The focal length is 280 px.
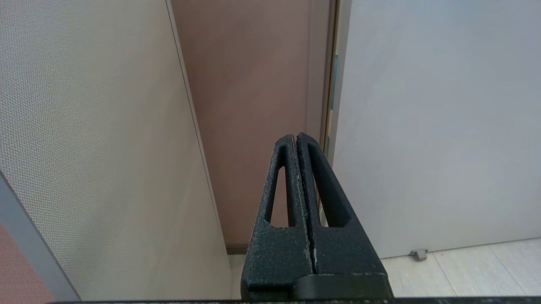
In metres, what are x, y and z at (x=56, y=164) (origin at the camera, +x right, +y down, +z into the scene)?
(-0.142, 0.005, 0.179)

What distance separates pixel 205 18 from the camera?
0.54 m

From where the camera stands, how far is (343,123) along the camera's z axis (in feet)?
1.94

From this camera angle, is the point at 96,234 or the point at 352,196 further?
the point at 352,196

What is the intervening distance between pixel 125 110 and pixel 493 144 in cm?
76.4

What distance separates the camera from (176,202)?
408 mm

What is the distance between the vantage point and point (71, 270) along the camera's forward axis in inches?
7.30

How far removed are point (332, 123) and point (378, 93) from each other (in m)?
0.11

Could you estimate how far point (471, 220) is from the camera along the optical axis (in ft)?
2.63

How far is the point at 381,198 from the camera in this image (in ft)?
2.39

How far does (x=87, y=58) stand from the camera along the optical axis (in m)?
0.22

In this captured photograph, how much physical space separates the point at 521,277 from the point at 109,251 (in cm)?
109.6

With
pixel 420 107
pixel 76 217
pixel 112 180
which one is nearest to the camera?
pixel 76 217

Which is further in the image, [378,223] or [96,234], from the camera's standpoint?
[378,223]

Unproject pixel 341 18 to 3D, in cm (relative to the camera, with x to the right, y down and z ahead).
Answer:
(12.7, -24.6, 48.7)

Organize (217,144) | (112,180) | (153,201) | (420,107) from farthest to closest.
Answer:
(217,144)
(420,107)
(153,201)
(112,180)

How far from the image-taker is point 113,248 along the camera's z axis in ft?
0.78

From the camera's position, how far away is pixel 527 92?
1.839ft

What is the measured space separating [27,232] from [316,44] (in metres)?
0.54

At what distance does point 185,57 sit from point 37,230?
0.50 m

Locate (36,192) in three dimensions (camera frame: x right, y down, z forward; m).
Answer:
(-0.140, 0.022, 0.162)

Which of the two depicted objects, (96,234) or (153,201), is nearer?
(96,234)

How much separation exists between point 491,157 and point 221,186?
0.70m
